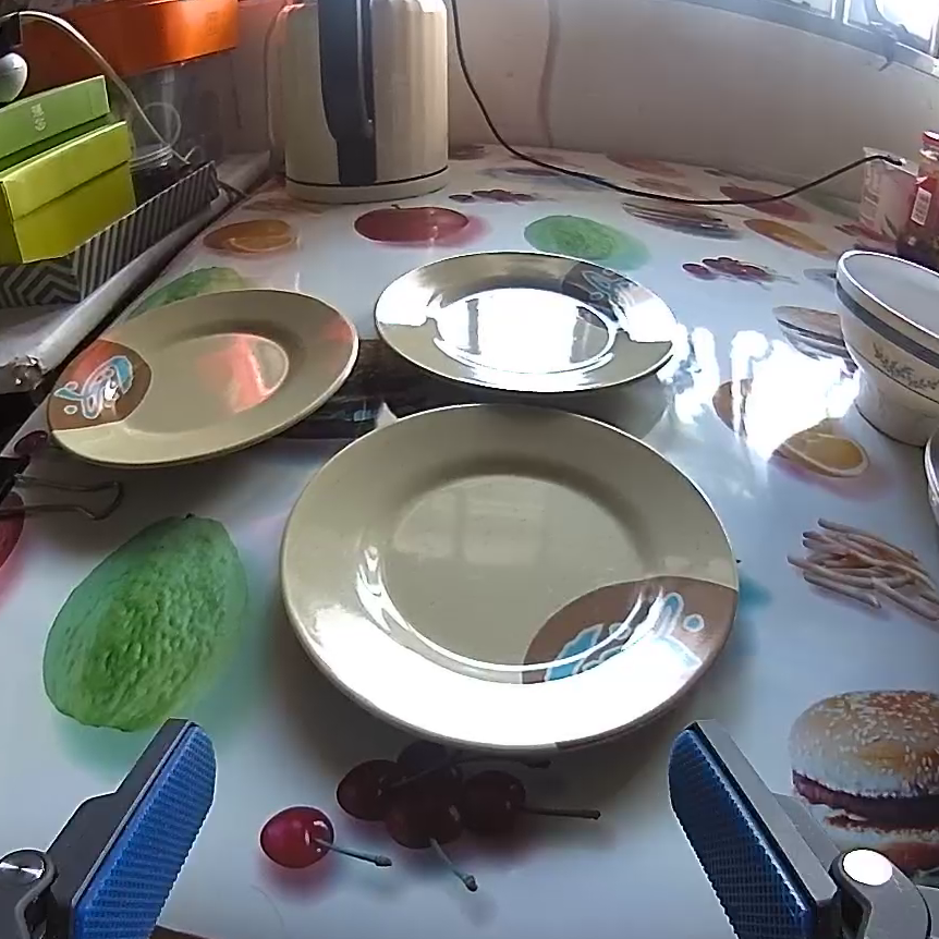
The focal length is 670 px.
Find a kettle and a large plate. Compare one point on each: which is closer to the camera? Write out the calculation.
Kettle: at (360, 23), depth ≈ 34.0 cm
Large plate: at (510, 578), depth ≈ 21.6 cm
Comparison: 21.6 < 34.0
Answer: large plate
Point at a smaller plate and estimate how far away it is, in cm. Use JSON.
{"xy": [202, 377], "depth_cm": 29.5}
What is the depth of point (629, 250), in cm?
41.7
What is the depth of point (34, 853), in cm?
6.9
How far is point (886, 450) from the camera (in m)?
0.271
